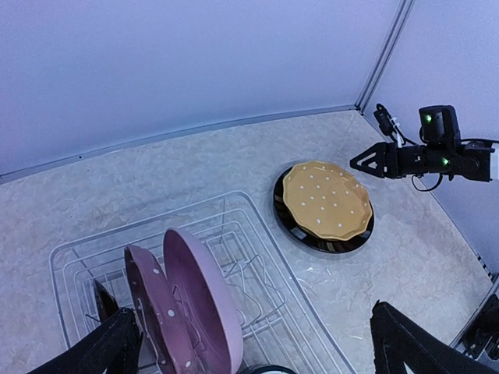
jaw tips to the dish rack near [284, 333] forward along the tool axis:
19 cm
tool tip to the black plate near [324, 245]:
42 cm
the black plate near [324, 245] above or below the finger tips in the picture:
above
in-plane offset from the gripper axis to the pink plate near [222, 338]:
left 3 cm; down 14 cm
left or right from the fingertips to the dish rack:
right
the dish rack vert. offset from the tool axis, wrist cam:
down 30 cm
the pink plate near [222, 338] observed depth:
23 cm
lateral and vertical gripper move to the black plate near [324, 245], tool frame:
right 14 cm; down 22 cm
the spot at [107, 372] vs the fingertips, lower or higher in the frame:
lower
